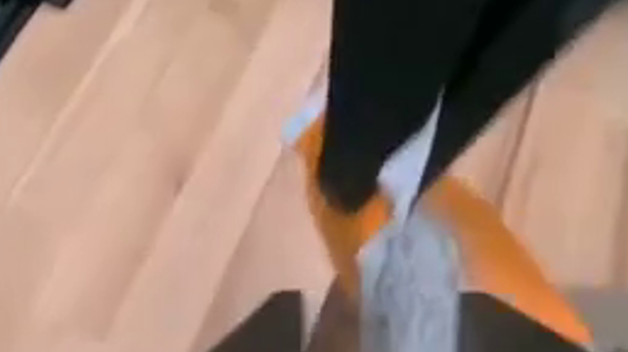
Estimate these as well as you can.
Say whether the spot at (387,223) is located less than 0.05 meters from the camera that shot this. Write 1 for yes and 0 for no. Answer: 0
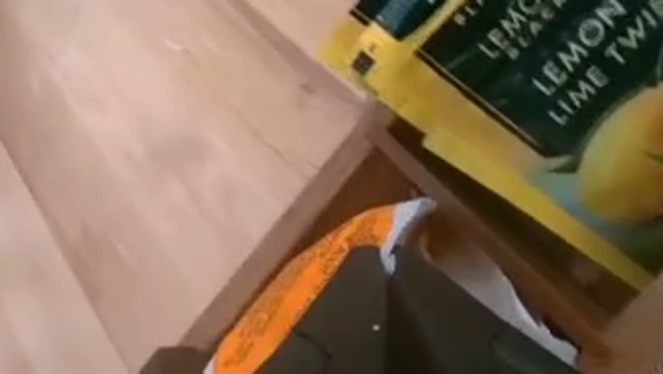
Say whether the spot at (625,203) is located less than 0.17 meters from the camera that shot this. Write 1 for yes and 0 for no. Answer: 1
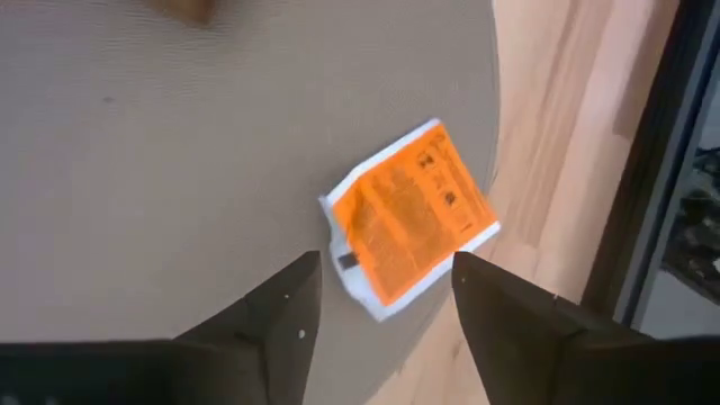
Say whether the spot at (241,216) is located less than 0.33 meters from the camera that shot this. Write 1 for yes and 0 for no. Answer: 1
